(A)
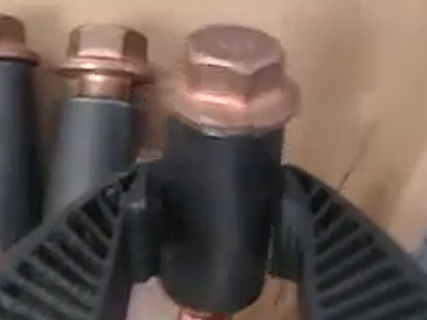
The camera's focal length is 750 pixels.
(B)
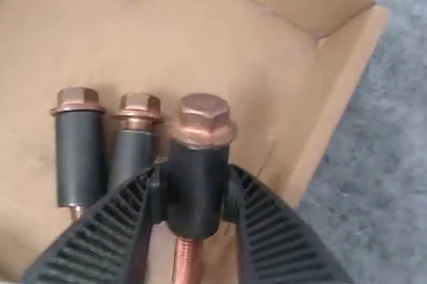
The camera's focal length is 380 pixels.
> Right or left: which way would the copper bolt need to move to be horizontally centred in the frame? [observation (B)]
Right
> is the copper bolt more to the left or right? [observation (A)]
Left
